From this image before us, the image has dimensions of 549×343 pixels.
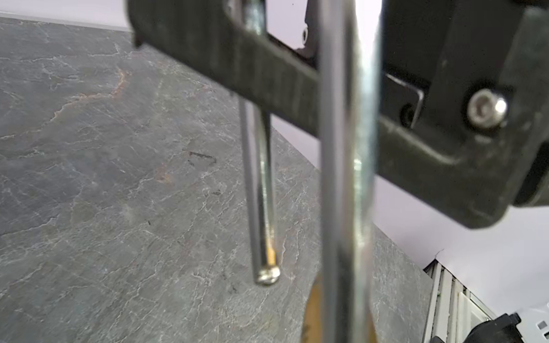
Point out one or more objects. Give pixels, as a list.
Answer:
- long silver shackle (347,163)

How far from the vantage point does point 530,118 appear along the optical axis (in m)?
0.057

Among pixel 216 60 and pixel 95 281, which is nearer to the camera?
pixel 216 60

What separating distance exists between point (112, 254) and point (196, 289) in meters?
0.083

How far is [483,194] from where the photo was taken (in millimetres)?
64

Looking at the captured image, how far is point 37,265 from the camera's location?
31.4cm

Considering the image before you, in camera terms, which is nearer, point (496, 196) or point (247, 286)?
point (496, 196)

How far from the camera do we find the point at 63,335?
0.931 ft

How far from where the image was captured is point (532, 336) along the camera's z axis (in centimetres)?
32.1

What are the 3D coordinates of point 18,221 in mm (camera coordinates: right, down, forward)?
(-217, 42, 335)

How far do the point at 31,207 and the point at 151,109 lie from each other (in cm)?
23.7

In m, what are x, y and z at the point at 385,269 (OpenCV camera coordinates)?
(0.191, 0.157, 0.558)

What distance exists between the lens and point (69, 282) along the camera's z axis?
12.40 inches

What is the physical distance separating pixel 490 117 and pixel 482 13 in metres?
0.018

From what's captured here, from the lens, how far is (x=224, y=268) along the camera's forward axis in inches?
15.79

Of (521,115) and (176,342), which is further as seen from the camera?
(176,342)

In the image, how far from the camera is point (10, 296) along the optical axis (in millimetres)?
288

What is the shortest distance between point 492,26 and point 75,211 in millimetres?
389
